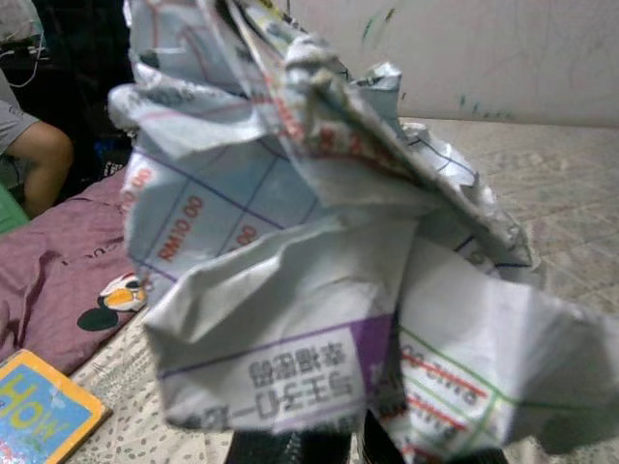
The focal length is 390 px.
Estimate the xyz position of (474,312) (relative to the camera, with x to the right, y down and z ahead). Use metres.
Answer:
(0.027, 0.013, 0.065)

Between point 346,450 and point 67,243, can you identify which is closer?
point 346,450

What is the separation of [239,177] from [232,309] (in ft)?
0.075

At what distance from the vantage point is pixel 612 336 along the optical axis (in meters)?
0.063

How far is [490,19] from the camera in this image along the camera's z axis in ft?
3.434

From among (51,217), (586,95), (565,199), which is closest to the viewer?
(565,199)

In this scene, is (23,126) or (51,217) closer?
(51,217)

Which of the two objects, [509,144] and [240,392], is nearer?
[240,392]

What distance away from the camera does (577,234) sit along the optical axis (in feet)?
2.215

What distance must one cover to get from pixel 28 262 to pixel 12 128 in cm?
67.1

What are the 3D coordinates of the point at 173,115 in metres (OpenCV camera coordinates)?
(-0.024, -0.020, 0.069)

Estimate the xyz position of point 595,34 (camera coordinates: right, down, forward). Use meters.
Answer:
(0.713, -0.493, 0.971)

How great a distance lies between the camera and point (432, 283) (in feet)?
0.225

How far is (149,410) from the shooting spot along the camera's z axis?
1.557ft

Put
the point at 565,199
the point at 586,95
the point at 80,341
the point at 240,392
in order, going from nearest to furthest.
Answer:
1. the point at 240,392
2. the point at 80,341
3. the point at 565,199
4. the point at 586,95

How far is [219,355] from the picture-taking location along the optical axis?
65 millimetres

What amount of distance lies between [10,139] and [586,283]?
1.467 m

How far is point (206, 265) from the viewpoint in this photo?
0.221 feet

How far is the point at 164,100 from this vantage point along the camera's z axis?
0.227 feet

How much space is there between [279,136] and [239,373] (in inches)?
1.58

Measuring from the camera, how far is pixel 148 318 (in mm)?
66
